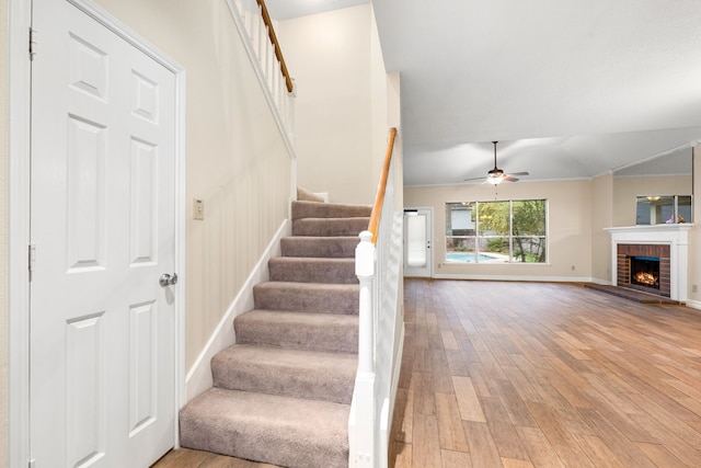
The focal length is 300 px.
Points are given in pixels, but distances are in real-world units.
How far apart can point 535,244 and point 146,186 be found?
8736 millimetres

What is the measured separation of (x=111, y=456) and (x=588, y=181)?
9.58m

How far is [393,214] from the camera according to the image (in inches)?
107

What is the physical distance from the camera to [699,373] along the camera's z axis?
8.40ft

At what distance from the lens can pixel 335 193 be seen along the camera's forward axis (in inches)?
173

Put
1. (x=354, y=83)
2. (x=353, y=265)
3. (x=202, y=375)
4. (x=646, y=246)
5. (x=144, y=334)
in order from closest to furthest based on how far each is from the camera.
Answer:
(x=144, y=334), (x=202, y=375), (x=353, y=265), (x=354, y=83), (x=646, y=246)

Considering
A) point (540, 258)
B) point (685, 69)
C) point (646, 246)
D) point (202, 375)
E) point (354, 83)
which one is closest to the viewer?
point (202, 375)

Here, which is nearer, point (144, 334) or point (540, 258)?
point (144, 334)

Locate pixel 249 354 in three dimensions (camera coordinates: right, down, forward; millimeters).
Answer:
(-634, 754, 1886)

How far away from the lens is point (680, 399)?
2.16 metres

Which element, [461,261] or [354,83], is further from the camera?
[461,261]

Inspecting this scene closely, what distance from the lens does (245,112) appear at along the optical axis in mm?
2307

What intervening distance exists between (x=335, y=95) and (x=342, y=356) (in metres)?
3.79

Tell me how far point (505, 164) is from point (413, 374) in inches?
254

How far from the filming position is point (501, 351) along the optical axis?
3.09 m

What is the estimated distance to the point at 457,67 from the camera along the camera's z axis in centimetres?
297

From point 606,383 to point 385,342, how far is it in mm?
1999

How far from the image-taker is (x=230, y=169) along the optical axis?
6.85 feet

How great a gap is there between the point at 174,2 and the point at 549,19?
8.58ft

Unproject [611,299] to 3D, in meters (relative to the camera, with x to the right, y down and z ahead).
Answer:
(4.85, 1.22, 5.60)

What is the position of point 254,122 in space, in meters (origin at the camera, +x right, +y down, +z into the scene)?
(-0.77, -0.90, 2.43)

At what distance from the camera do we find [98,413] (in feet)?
4.06

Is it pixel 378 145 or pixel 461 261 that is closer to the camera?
pixel 378 145
